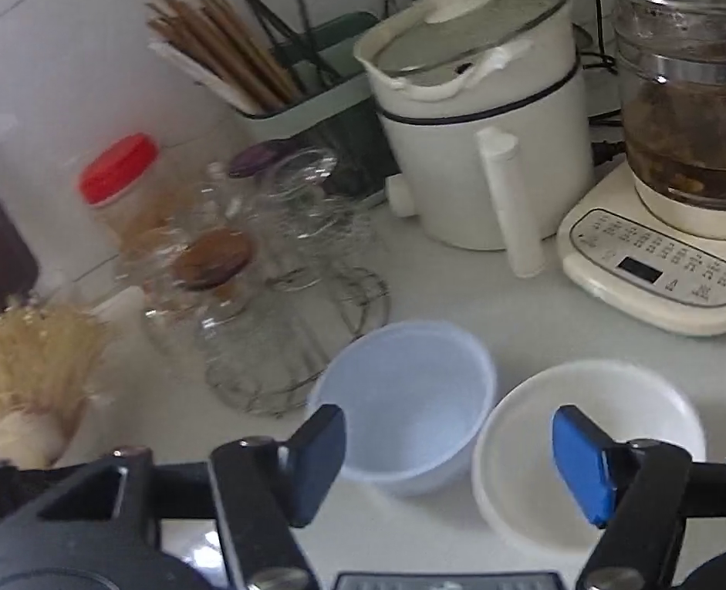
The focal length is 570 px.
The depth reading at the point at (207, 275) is 33.2 cm.
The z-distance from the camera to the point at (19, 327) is 42.5 cm.
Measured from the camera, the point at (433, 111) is 37.2 cm away.
